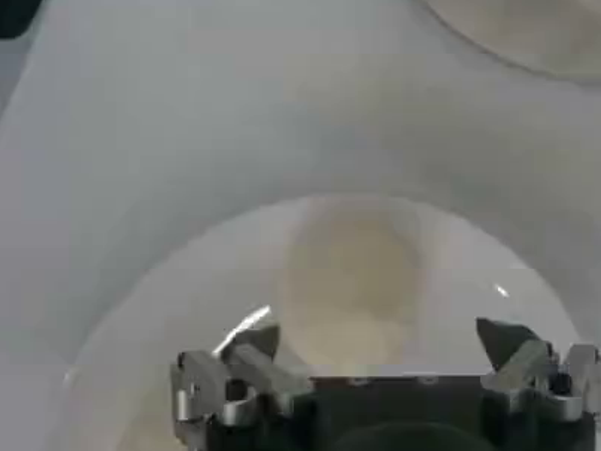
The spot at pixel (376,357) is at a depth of 285 mm.
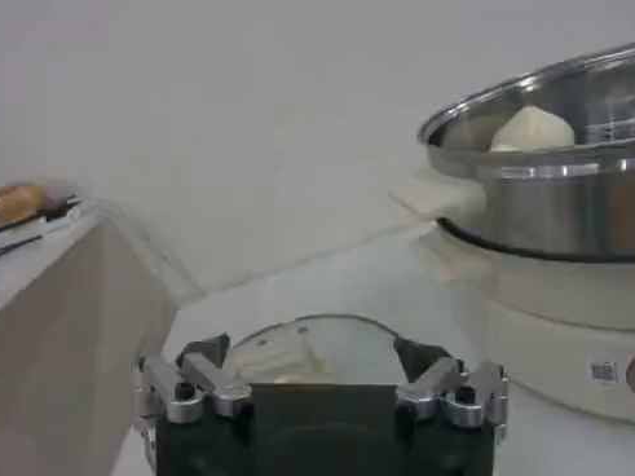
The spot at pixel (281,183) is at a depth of 691 mm.
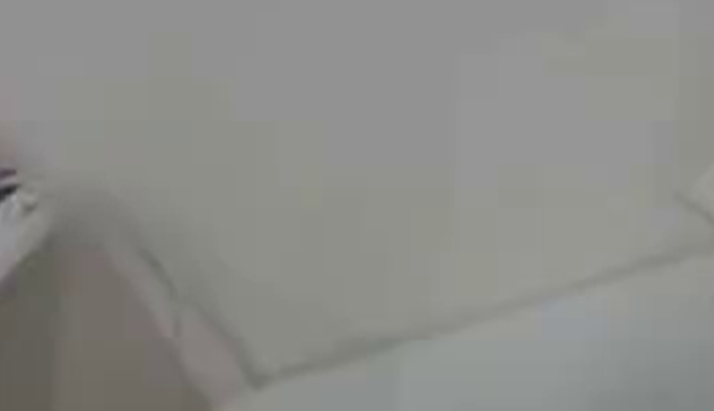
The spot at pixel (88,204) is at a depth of 740 mm.
